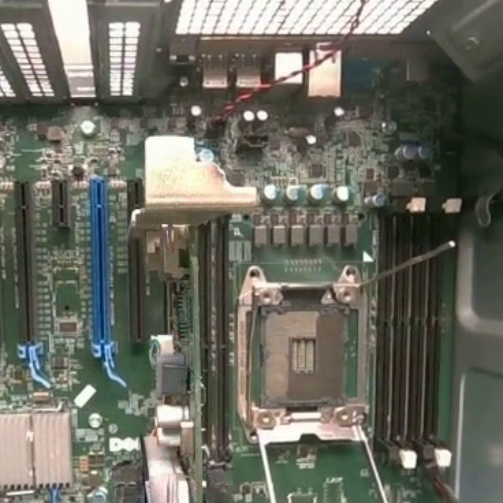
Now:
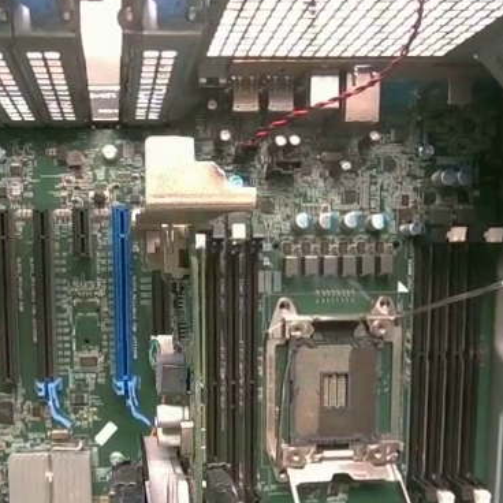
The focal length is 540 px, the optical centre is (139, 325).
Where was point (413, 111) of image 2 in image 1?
[376, 89]
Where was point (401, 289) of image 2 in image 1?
[366, 258]
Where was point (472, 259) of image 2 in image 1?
[433, 230]
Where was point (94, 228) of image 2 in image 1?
[74, 200]
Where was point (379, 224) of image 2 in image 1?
[344, 196]
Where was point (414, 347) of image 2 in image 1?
[379, 315]
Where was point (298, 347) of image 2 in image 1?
[268, 313]
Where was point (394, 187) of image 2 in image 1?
[359, 162]
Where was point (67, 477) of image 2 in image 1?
[47, 437]
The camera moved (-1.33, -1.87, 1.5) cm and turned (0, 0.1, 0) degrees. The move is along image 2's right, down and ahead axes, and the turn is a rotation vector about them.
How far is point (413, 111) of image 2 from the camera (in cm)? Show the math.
In image 1: (376, 89)
Lens distortion: small
Without the rotation = (376, 89) rotated by (0, -0.1, 0) degrees = (375, 89)
Parallax in x = 375 - 413 = -38 px
Pixels from centre = 375 - 139 = 236 px
Depth = (focal length * move right - pixels from centre * move ahead) / parallax = (540 * (-1.33) - 236 * 1.5) / (-38) = (-718.2 - 354) / (-38) = -1072.2 / (-38) = 28.2 cm
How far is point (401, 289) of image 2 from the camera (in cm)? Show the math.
In image 1: (366, 258)
Lens distortion: small
Without the rotation = (366, 258) rotated by (0, -0.1, 0) degrees = (365, 258)
Parallax in x = 365 - 401 = -36 px
Pixels from centre = 365 - 139 = 226 px
Depth = (focal length * move right - pixels from centre * move ahead) / parallax = (540 * (-1.33) - 226 * 1.5) / (-36) = (-718.2 - 339) / (-36) = -1057.2 / (-36) = 29.4 cm
